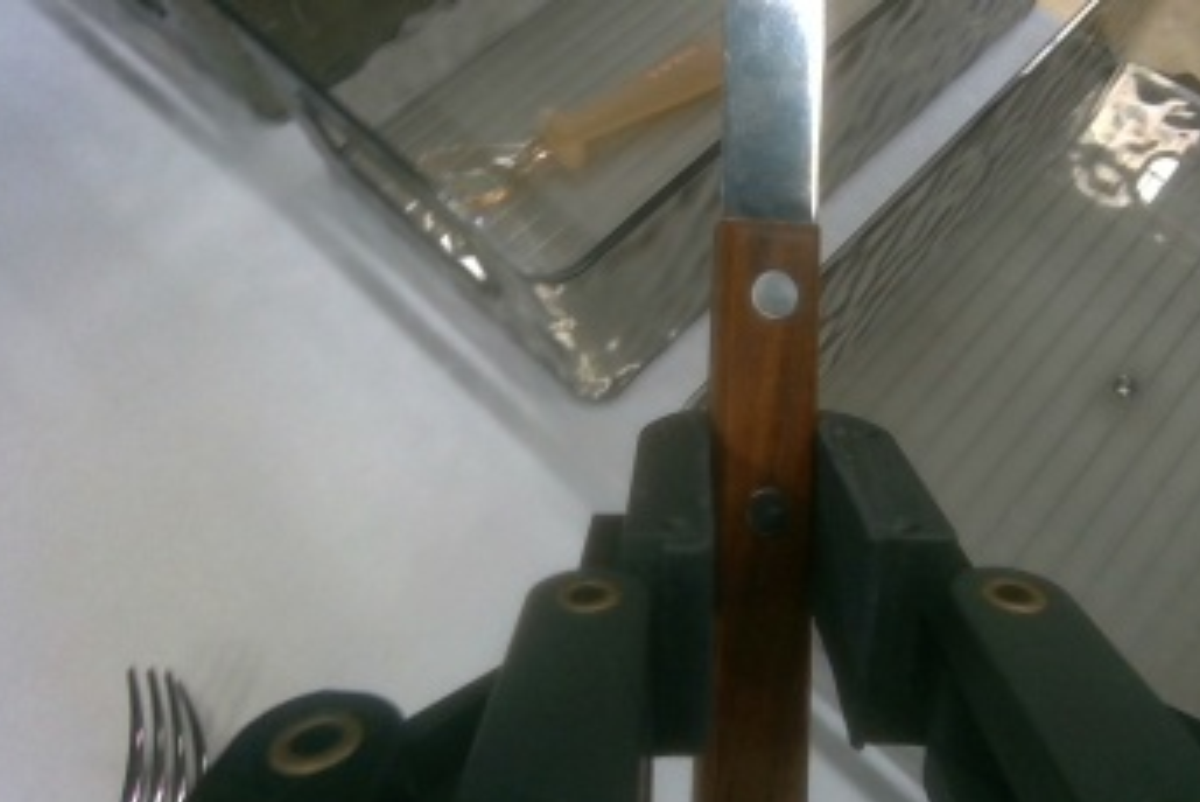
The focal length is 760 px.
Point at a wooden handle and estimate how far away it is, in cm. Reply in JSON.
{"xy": [683, 78], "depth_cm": 28.0}
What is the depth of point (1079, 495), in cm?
23.3
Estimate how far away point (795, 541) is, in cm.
8.7
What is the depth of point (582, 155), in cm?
27.7
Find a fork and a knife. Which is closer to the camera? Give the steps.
Fork: at (166, 747), depth ≈ 20.5 cm
Knife: at (767, 253), depth ≈ 8.4 cm
Comparison: 8.4 < 20.5
Closer to the camera: knife
